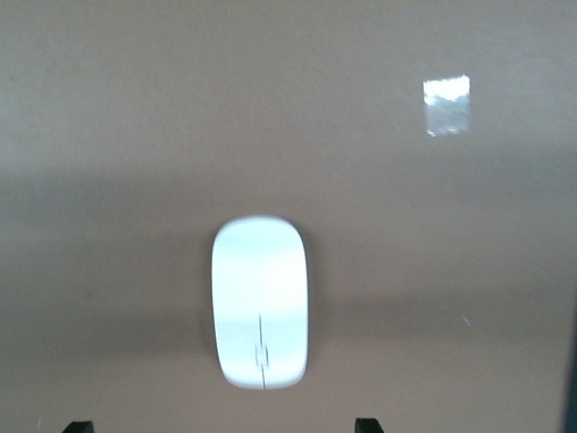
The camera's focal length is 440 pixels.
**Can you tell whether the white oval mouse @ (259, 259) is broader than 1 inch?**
yep

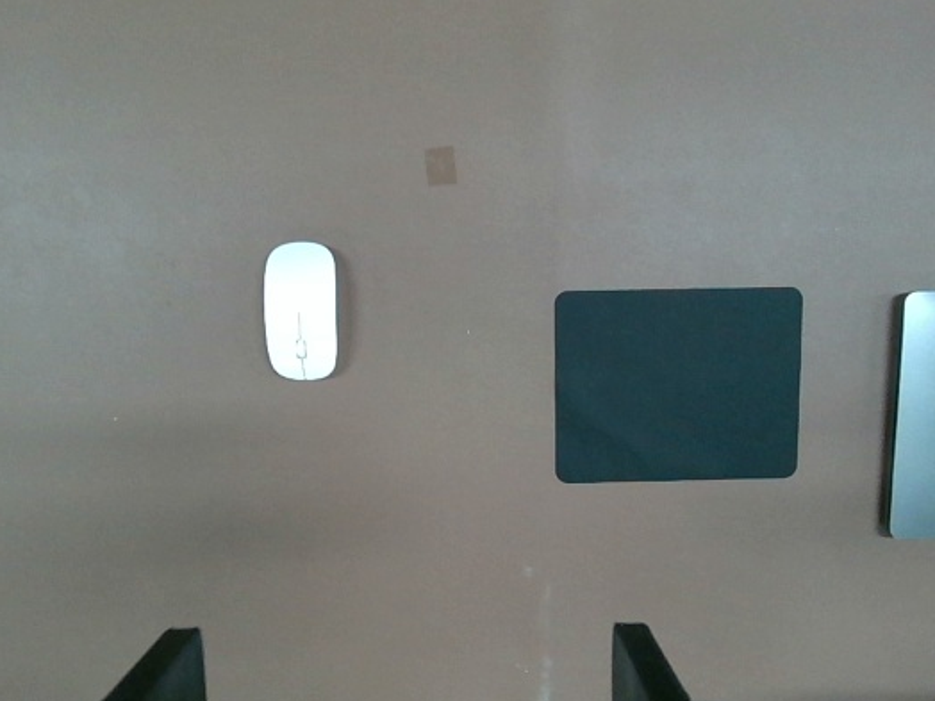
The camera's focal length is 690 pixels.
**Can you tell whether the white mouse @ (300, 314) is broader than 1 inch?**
yep

